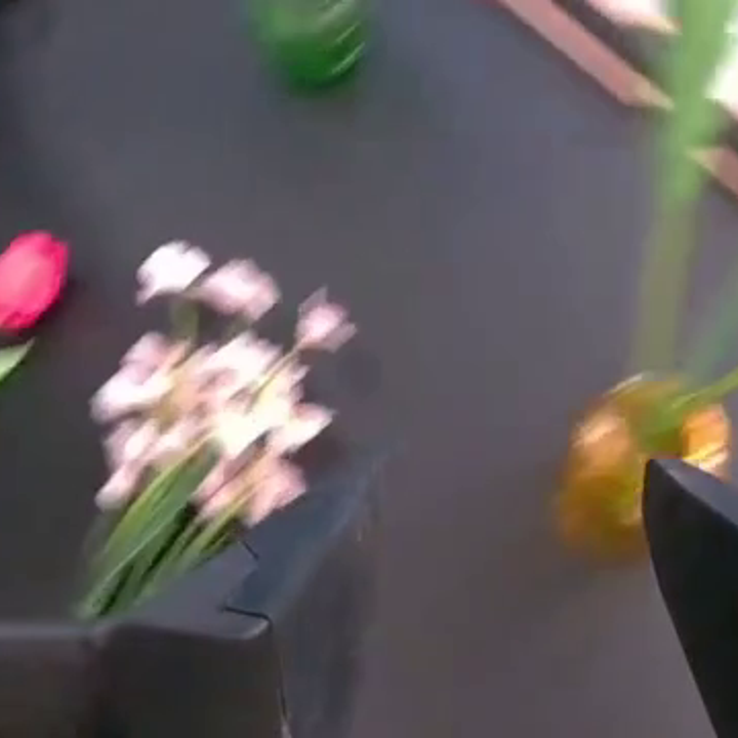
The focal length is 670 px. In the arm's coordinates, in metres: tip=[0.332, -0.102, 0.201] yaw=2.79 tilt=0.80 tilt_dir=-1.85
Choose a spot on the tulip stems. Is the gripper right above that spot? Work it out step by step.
Tulip stems: at (679, 228)
Going straight down, the gripper lands at: (525, 606)
Error right in the image ≈ 0.092 m
Error up in the image ≈ 0.197 m
Image right, in the arm's axes = (cos(yaw), sin(yaw)) = (cos(2.79), sin(2.79)) = (-0.939, 0.344)
Image up, in the arm's axes = (-sin(yaw), cos(yaw)) = (-0.344, -0.939)
Move = error right × image right + error up × image up = 0.092 × (-0.939, 0.344) + 0.197 × (-0.344, -0.939) = (-0.154, -0.153) m
Target = tip + move = (0.332, -0.102) + (-0.154, -0.153) = (0.178, -0.255) m
Length of the move = √((-0.154)² + (-0.153)²) = 0.217 m
Lined up (within 0.02 m)? 0.217 ≥ 0.02, so no
